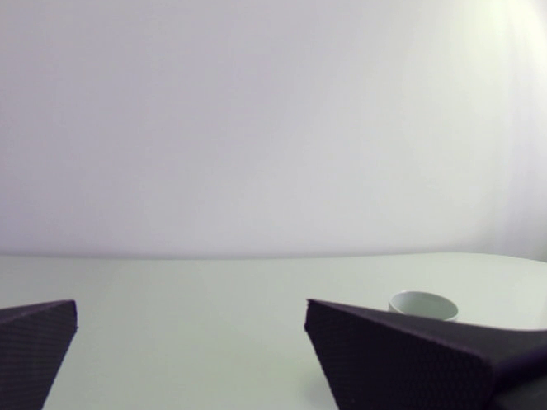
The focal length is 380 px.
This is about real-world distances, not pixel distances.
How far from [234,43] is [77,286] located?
56.8 centimetres

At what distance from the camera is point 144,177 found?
73.1 cm

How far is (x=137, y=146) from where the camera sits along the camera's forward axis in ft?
2.346

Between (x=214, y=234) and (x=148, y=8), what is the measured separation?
0.502 m

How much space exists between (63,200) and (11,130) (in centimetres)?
19.4

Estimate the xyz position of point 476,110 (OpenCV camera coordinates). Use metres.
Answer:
(0.590, -0.261, 0.931)

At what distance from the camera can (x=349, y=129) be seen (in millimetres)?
831

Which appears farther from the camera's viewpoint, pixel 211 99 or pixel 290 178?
pixel 290 178

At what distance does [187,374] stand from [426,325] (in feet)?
1.195

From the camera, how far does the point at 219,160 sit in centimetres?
76.6

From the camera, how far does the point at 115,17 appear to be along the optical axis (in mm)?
649

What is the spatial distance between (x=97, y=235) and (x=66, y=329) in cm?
70.8

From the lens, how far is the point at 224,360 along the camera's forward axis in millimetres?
413

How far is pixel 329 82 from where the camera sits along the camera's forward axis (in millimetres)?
798

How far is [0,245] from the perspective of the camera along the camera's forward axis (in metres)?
0.667

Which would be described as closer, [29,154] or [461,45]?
[29,154]

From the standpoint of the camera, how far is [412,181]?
0.905 metres

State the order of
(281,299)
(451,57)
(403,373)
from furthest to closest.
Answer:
(451,57)
(281,299)
(403,373)

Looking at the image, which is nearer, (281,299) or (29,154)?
(281,299)

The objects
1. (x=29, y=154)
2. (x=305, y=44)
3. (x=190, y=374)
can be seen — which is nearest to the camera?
(x=190, y=374)

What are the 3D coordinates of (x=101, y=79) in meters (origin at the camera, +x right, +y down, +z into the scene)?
(-0.336, -0.258, 0.668)

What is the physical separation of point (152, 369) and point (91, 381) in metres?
0.070

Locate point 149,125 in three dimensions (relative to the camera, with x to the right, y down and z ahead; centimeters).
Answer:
(-24.4, -16.1, 71.4)
